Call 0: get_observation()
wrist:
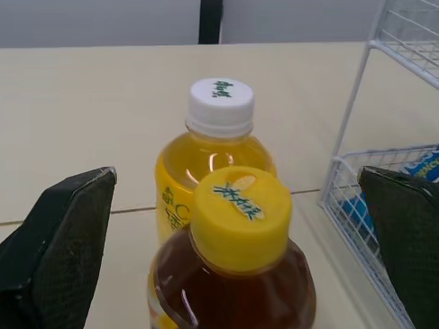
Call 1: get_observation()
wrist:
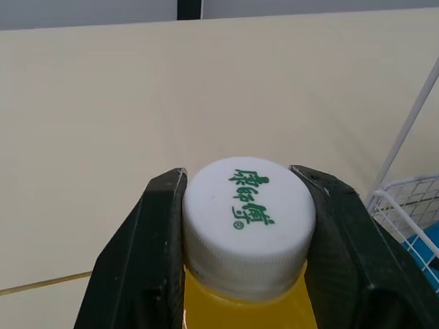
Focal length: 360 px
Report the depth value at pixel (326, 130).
35.8 centimeters.

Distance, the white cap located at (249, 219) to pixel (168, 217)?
Somewhere around 1.8 centimeters.

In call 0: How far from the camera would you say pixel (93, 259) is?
8.2 centimeters, roughly.

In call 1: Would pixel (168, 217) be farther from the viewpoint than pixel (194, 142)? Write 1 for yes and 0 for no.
0

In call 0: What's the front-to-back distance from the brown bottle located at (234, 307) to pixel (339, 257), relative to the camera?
Pixel (339, 257) is 18.1 centimeters farther back.

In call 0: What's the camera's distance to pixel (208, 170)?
It's 15.7 centimeters away.

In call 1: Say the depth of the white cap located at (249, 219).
Close to 7.7 centimeters.

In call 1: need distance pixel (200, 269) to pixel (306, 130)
Best guess: 29.9 centimeters.

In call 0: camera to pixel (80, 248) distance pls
Pixel (80, 248) sits about 7.4 centimeters away.

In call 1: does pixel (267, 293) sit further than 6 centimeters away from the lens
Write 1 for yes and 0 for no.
1

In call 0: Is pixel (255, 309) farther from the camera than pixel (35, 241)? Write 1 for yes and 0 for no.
1

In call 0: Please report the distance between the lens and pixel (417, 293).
7.8 centimeters from the camera.

